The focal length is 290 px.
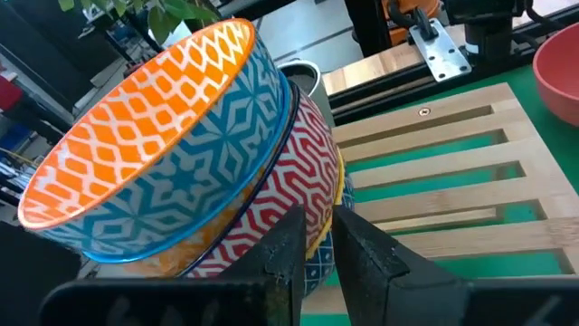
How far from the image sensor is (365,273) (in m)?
0.070

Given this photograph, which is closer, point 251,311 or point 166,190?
point 251,311

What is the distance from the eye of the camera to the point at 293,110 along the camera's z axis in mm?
116

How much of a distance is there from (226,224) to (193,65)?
0.099 meters

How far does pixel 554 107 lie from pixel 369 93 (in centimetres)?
26.5

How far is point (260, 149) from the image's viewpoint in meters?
0.103

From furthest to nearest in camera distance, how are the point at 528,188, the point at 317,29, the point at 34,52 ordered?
1. the point at 34,52
2. the point at 317,29
3. the point at 528,188

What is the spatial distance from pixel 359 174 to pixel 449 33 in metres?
0.446

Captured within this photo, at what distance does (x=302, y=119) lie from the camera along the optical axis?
4.61 inches

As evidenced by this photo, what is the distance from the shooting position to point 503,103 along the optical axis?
0.197m

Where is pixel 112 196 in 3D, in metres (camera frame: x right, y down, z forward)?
(-0.051, 0.009, 0.082)

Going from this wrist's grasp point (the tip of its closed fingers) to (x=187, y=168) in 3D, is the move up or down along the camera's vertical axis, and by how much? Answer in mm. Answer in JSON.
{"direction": "up", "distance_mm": 18}

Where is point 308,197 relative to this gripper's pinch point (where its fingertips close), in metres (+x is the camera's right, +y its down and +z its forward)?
(-0.004, -0.007, 0.005)

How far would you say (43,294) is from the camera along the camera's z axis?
5.790 ft

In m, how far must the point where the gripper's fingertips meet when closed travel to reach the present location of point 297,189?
0.013

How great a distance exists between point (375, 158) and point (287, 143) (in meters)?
0.129

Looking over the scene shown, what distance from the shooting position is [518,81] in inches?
15.93

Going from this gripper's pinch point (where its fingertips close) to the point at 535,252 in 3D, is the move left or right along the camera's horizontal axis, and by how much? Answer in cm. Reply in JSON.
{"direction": "right", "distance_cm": 10.8}

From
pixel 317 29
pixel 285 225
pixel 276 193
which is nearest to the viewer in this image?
pixel 285 225

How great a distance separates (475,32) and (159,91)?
0.437 metres

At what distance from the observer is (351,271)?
8.1cm

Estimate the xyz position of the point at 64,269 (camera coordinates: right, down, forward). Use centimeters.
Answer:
(-154.9, 70.5, 197.1)

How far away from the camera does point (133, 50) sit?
409.1cm

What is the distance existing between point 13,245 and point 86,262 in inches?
17.60

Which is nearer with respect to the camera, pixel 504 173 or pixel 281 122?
pixel 281 122

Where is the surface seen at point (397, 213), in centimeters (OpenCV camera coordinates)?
(6.5, 2.9, 18.1)
